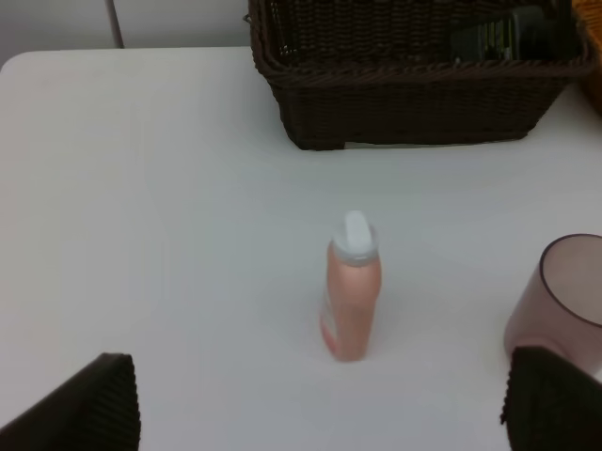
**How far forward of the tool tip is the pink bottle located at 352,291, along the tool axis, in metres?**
about 0.198 metres

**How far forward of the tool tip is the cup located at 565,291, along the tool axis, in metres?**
about 0.227 metres

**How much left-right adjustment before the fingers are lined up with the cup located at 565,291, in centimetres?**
right: 16.8 centimetres

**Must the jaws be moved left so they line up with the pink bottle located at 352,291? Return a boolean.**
false

